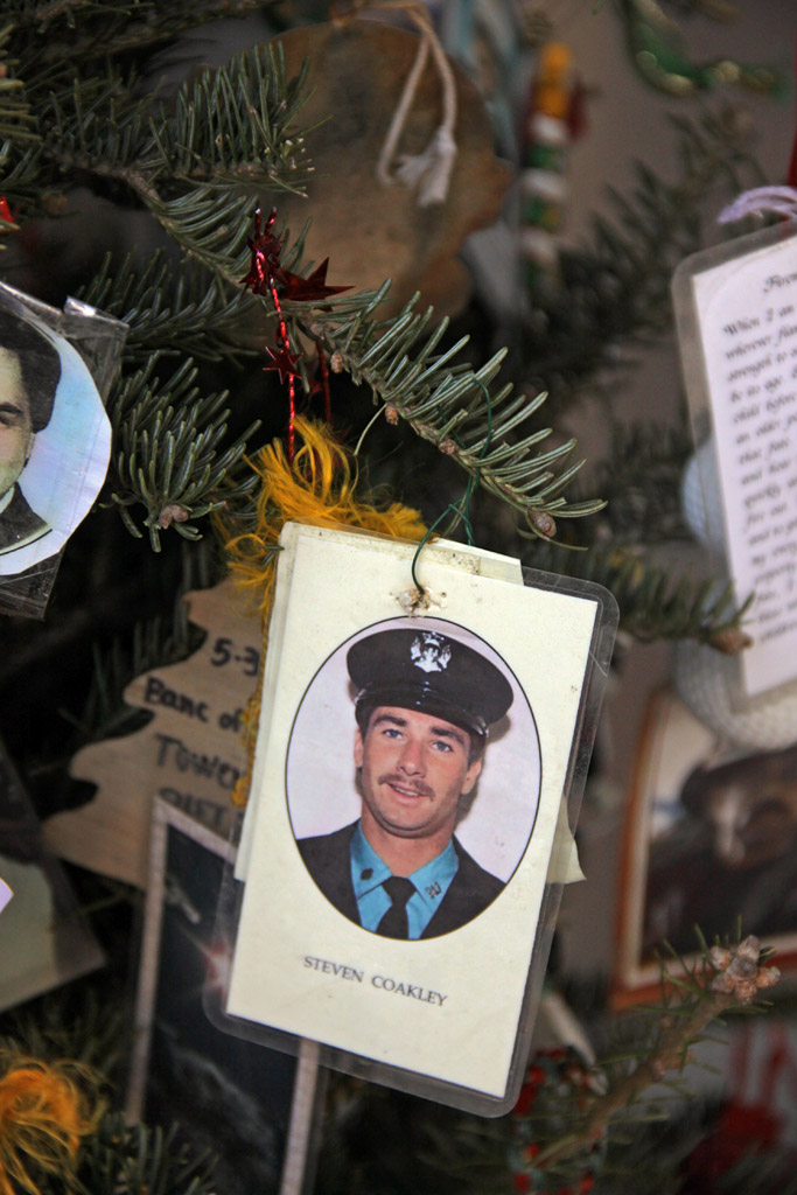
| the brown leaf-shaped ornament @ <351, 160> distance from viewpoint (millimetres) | 325 |
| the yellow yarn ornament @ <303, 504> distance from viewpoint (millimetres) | 273 |
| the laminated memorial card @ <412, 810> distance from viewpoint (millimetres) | 276 |
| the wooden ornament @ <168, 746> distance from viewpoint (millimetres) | 347 |
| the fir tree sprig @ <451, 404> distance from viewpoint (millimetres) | 263 |
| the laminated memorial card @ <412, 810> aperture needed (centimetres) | 6.0 |
